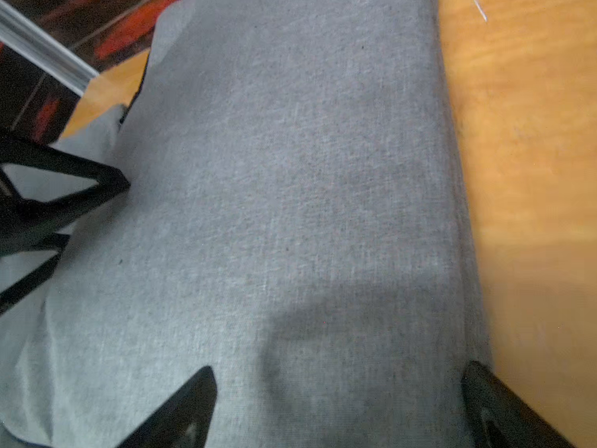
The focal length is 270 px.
<question>between the point at 480,424 and the point at 503,352 which is further from camera</question>
<answer>the point at 503,352</answer>
<question>What is the distance between the camera and the point at 515,106?</question>
<answer>13.5 centimeters</answer>
<question>how far past the point at 423,191 is the point at 227,239, depth-wise</question>
<answer>3.2 centimeters</answer>
<question>Which is farther from the spot the photo was taken from, the point at 240,247 or the point at 49,214?</question>
<answer>the point at 49,214</answer>
<question>Please give distance of the point at 423,191 from the point at 503,352.</question>
<answer>7.3 centimeters</answer>
